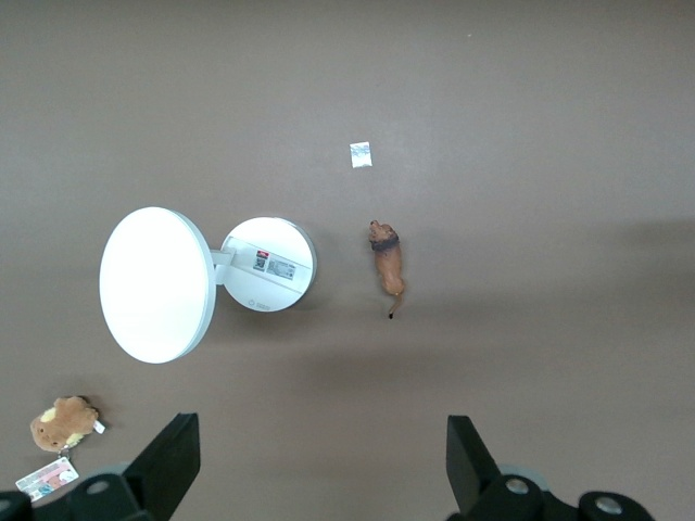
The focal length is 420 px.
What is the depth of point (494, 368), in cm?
54.9
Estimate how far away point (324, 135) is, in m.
0.529
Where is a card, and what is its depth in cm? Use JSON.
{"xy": [46, 475], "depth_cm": 59.5}
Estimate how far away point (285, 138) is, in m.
0.532
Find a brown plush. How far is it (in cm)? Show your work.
Location: (63, 422)
Edge pixels: (51, 407), (78, 442)
Size in pixels = √((78 - 51)² + (442 - 407)²) = 44 px
Physical size ≈ 6.0 cm
Distance from the camera = focal length · physical size / size in pixels = 420 · 6.0 / 44 = 57.3 cm
